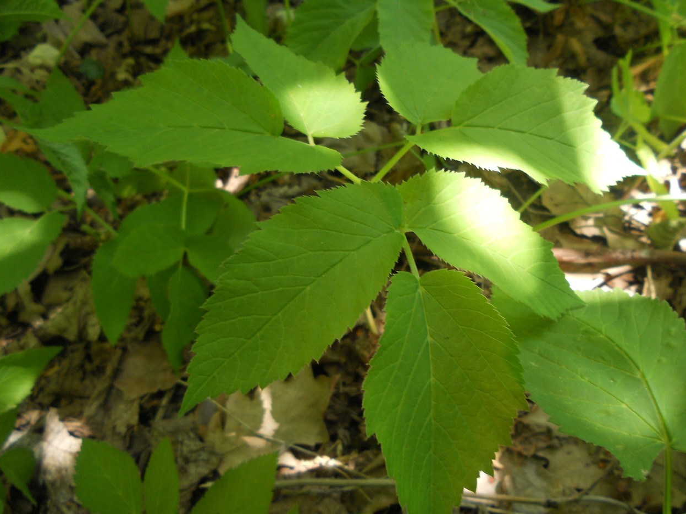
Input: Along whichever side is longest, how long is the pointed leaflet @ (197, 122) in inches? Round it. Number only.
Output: 3
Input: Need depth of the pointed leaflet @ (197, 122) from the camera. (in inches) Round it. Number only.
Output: 5
